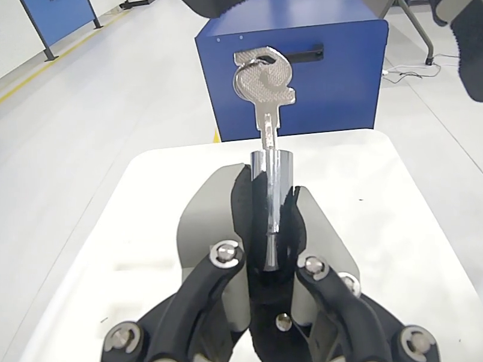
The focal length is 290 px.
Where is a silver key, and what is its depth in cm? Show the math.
Location: (264, 74)
Endpoints: (247, 100), (294, 94)
Apparent span = √((294 − 247)² + (100 − 94)²) = 47 px
True span ≈ 2.3 cm
Distance = focal length × true span / apparent span = 290 × 2.3 / 47 = 14.2 cm
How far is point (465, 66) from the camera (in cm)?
11.7
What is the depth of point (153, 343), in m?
0.066
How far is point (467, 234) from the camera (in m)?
1.147
